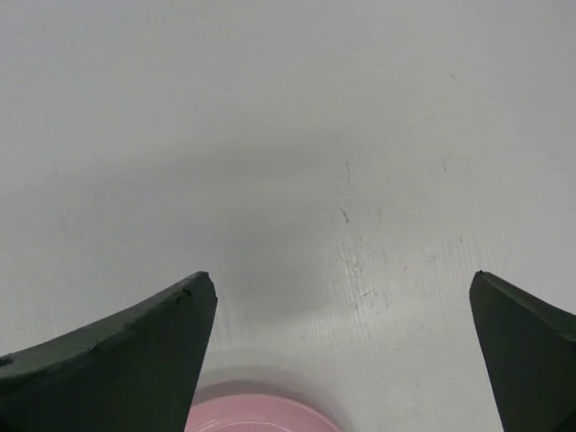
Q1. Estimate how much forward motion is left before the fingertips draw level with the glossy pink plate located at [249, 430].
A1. Around 1.4 cm forward.

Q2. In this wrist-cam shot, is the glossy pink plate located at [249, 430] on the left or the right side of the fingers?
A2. My answer: left.

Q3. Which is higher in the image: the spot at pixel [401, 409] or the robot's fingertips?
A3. The robot's fingertips are higher in the image.

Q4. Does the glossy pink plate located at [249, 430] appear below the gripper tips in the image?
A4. Yes.

